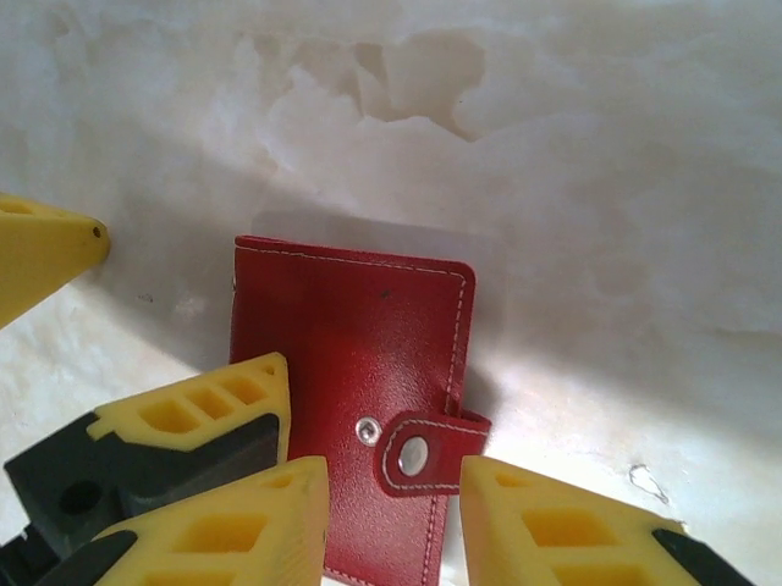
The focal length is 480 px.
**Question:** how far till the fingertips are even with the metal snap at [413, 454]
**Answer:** Approximately 2.9 cm.

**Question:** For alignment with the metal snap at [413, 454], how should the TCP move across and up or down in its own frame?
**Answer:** Right by 0.6 cm, down by 2.2 cm.

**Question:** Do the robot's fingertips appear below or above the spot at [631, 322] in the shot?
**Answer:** Below.

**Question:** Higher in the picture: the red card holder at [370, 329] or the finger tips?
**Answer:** The red card holder at [370, 329].

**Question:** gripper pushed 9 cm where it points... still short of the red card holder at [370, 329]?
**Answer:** No.

